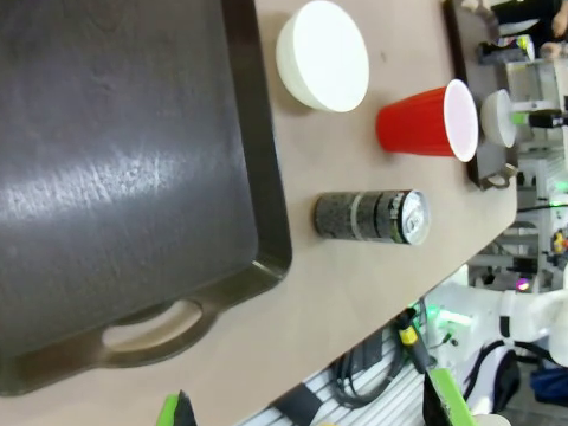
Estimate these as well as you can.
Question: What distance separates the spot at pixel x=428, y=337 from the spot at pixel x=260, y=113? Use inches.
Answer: 30.0 inches

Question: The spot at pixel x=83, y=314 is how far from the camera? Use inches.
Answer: 11.0 inches

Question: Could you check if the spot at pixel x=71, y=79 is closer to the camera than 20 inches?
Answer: Yes

